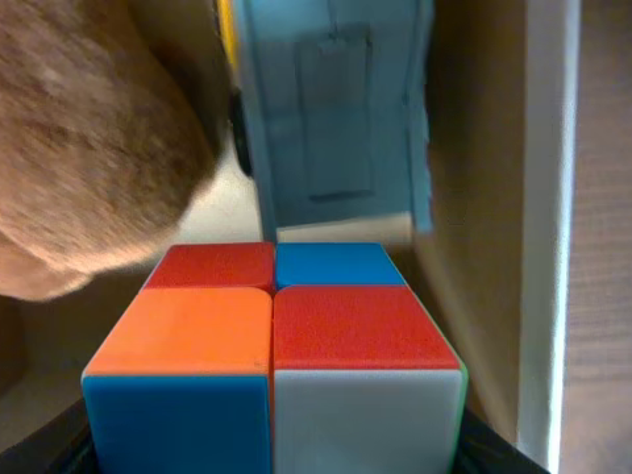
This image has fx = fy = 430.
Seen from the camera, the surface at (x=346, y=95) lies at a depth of 10.9 centimeters.
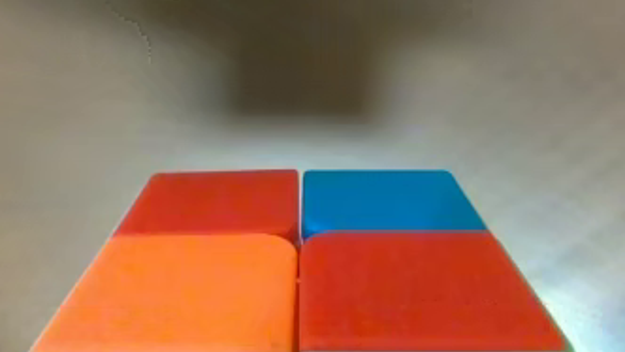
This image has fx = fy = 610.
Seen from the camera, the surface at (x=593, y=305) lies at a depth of 18.0 centimeters.
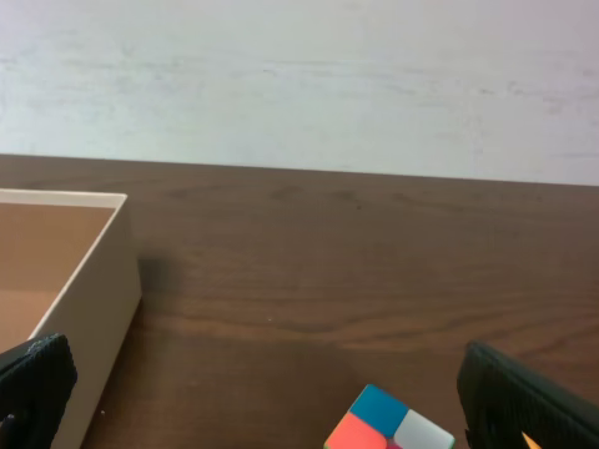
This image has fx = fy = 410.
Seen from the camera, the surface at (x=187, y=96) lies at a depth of 54.5 centimeters.
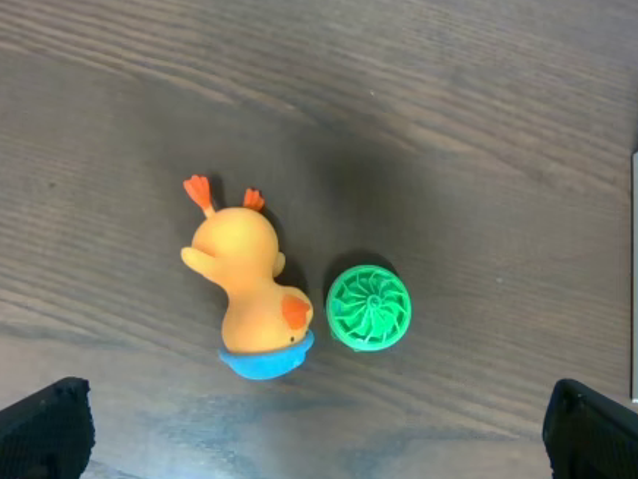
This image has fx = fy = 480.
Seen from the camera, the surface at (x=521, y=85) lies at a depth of 37.8 centimeters.
